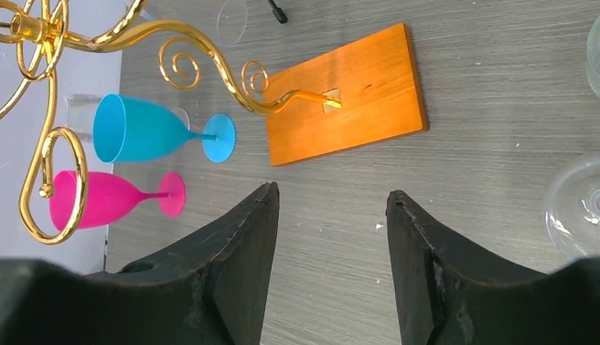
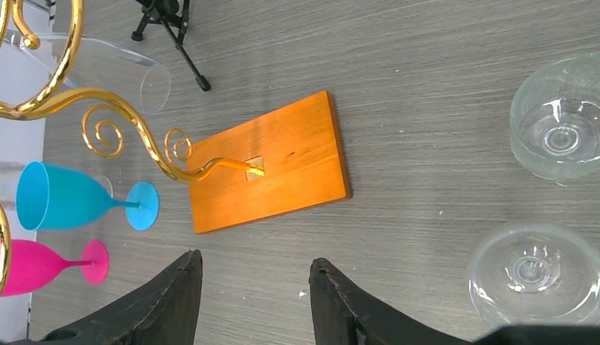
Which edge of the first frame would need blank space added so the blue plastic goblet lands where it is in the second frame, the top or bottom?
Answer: top
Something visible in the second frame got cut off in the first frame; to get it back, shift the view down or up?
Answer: up
